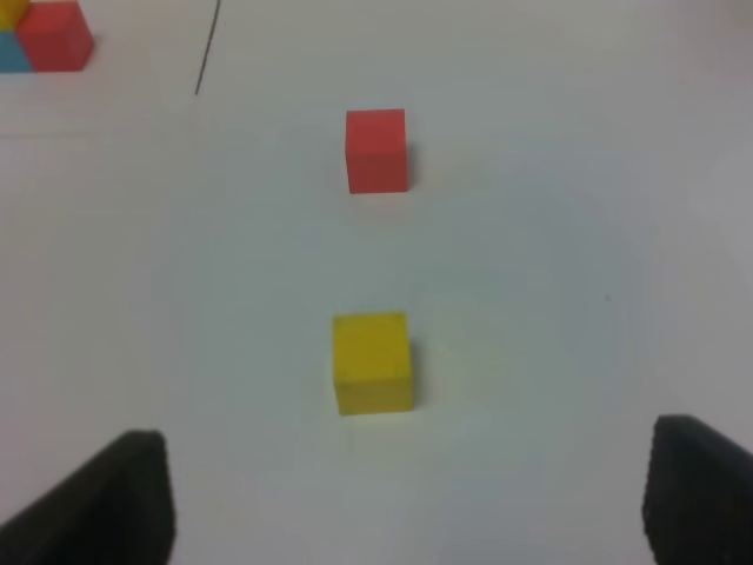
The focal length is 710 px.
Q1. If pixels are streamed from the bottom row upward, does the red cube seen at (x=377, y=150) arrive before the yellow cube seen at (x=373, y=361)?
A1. no

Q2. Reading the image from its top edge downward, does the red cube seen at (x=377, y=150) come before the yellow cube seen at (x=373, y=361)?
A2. yes

